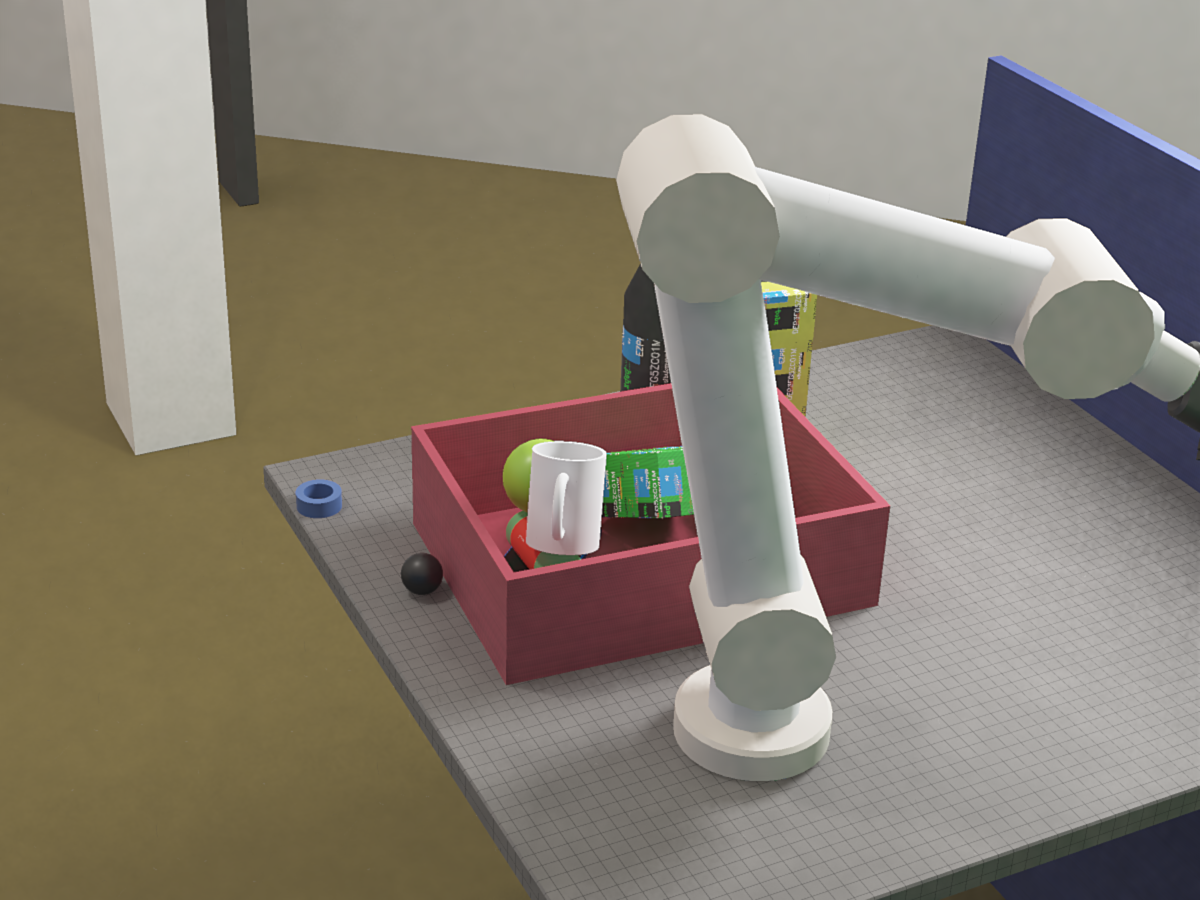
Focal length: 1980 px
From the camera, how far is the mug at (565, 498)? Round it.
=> Approx. 1.9 m
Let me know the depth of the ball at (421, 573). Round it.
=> Approx. 2.0 m
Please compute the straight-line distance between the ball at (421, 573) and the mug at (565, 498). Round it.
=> Approx. 0.2 m
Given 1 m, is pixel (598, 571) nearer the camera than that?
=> No
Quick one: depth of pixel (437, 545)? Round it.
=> Approx. 2.0 m
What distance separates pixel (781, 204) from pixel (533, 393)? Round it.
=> Approx. 2.5 m
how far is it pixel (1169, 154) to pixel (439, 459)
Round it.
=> Approx. 0.9 m
